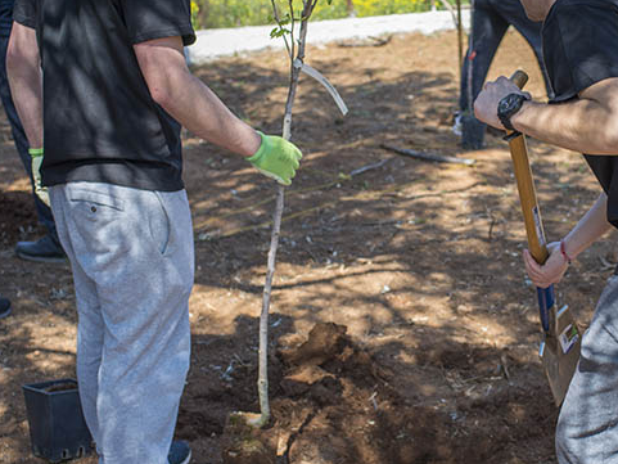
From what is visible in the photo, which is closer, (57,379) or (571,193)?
(57,379)

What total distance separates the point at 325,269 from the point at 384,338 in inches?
33.2

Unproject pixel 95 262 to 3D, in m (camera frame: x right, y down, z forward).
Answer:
(-0.54, 0.08, 2.55)

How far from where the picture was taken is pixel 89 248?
257 centimetres

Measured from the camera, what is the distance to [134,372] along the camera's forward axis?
104 inches

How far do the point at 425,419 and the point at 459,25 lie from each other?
15.5 feet

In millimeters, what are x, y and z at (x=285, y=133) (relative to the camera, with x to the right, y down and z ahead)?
(-69, -306, 3001)

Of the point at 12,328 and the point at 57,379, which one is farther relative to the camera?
the point at 12,328

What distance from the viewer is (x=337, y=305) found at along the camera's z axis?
4362 millimetres

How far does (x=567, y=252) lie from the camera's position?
2489mm

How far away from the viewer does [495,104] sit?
2.17 m

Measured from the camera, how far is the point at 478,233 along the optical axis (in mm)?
5157

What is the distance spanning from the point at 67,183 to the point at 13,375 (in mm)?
1582

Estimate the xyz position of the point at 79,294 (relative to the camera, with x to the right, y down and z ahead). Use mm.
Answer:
(-641, 177, 2795)

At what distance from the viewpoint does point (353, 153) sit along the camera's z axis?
22.0 ft

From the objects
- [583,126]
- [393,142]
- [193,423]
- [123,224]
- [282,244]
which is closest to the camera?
[583,126]

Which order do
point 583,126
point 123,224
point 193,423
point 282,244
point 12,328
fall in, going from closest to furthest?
point 583,126 → point 123,224 → point 193,423 → point 12,328 → point 282,244

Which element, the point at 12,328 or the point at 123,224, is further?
the point at 12,328

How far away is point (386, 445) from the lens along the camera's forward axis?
3.30 m

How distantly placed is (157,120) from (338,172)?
12.6ft

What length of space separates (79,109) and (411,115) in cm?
540

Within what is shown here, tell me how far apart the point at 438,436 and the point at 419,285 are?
1275 mm

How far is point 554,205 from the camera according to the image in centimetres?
561
